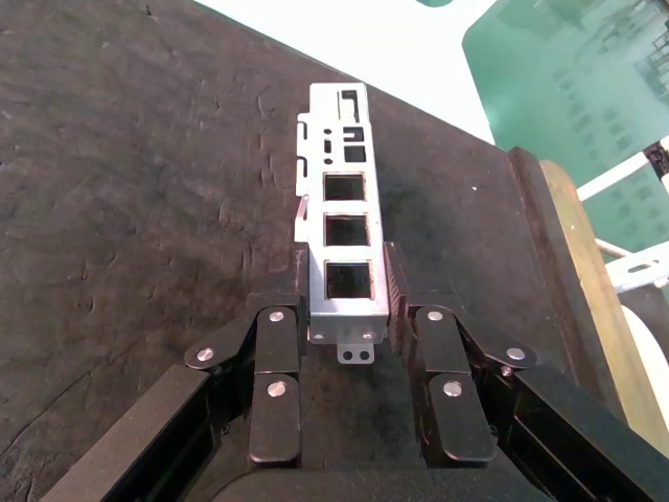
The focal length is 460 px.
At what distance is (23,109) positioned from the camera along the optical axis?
0.143m

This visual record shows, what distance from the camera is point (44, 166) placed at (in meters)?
0.138

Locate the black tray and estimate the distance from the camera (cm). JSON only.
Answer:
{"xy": [64, 208], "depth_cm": 13.5}

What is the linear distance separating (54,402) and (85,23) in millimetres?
143

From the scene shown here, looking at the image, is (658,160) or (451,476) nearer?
(451,476)

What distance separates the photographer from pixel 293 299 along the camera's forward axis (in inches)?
5.02

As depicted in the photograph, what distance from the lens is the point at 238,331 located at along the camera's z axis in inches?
4.48

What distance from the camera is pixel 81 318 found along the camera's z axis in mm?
124

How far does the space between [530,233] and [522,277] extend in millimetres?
43

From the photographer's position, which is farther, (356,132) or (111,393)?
(356,132)

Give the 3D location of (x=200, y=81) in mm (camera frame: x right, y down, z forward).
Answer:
(-57, -73, 193)

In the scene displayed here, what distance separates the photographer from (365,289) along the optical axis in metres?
0.162

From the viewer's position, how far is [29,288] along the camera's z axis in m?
0.120

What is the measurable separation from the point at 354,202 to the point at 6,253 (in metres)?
0.111

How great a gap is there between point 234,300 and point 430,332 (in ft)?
0.231

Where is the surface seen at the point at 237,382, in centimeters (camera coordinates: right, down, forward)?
(-2.3, 3.1, 10.8)

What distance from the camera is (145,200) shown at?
15.3 centimetres

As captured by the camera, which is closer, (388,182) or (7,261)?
(7,261)
